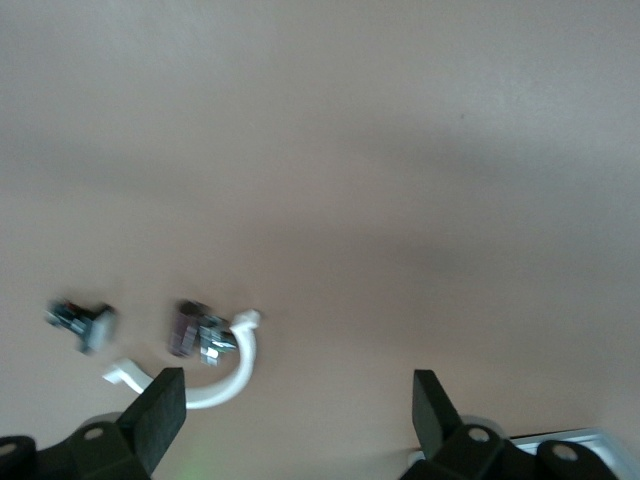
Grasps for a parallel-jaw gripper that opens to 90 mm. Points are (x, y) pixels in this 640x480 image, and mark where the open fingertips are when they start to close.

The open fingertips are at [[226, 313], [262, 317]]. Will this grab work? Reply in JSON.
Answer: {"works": false, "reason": "off_balance"}

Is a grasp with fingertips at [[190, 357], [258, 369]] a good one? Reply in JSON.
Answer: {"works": true}

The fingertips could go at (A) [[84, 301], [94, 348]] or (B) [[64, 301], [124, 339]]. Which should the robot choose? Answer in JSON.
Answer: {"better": "A", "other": "slips"}

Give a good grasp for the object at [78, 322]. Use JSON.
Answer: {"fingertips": [[43, 310], [117, 323]]}

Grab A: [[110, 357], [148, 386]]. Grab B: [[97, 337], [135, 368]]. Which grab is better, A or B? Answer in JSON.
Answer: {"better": "A", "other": "finger_hits_object"}

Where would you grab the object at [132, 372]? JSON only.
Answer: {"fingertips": [[113, 349], [144, 392]]}

